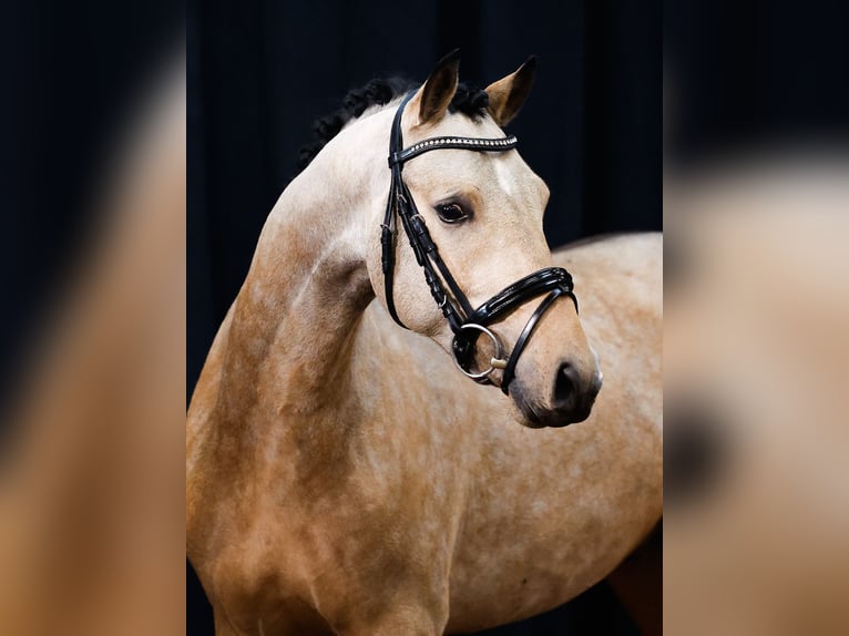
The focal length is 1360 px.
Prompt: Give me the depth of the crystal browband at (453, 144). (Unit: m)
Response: 2.10 m

